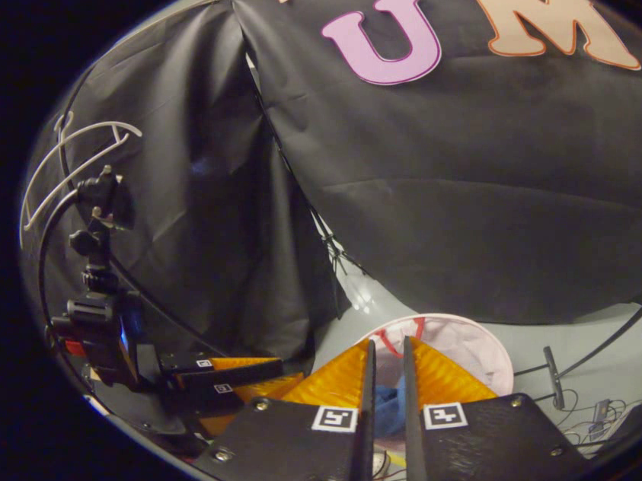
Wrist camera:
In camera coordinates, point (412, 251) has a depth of 29.0 in.
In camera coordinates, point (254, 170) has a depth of 29.5 in.
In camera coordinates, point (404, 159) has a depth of 21.5 in.
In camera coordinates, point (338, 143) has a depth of 25.6 in.
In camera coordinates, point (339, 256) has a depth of 42.0 in.
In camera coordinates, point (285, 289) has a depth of 35.0 in.
